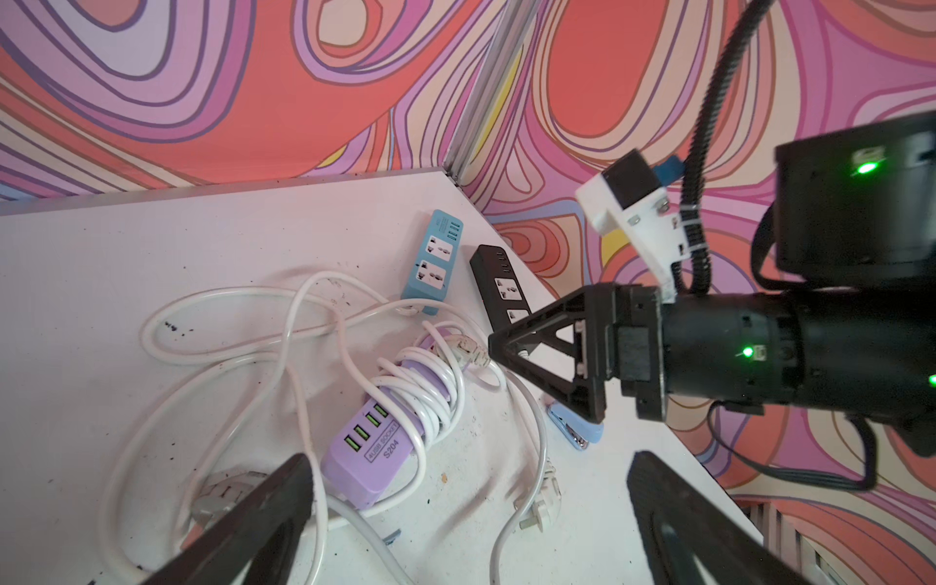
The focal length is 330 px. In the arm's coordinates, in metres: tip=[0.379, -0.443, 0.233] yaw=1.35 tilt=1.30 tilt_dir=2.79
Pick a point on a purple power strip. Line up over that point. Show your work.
Purple power strip: pixel (372, 445)
Spot straight below the gripper: (335, 575)
Error right in the image ≈ -0.002 m
Error up in the image ≈ 0.061 m
Image right, in the arm's axes = (cos(yaw), sin(yaw)) = (cos(1.35), sin(1.35)) = (0.219, 0.976)
Image up, in the arm's axes = (-sin(yaw), cos(yaw)) = (-0.976, 0.219)
Move = error right × image right + error up × image up = -0.002 × (0.219, 0.976) + 0.061 × (-0.976, 0.219) = (-0.060, 0.011) m
Goal = tip + move = (0.379, -0.443) + (-0.060, 0.011) = (0.319, -0.432) m
Length of the move = √((-0.060)² + 0.011²) = 0.061 m
Lined up already (within 0.02 m)? 0.061 ≥ 0.02, so no
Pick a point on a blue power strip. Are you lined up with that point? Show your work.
Blue power strip: pixel (430, 277)
Spot straight below the gripper: (335, 575)
Error right in the image ≈ 0.034 m
Error up in the image ≈ 0.274 m
Image right, in the arm's axes = (cos(yaw), sin(yaw)) = (cos(1.35), sin(1.35)) = (0.219, 0.976)
Image up, in the arm's axes = (-sin(yaw), cos(yaw)) = (-0.976, 0.219)
Move = error right × image right + error up × image up = 0.034 × (0.219, 0.976) + 0.274 × (-0.976, 0.219) = (-0.260, 0.093) m
Goal = tip + move = (0.379, -0.443) + (-0.260, 0.093) = (0.119, -0.350) m
Length of the move = √((-0.260)² + 0.093²) = 0.276 m
Lined up (within 0.02 m)? 0.276 ≥ 0.02, so no
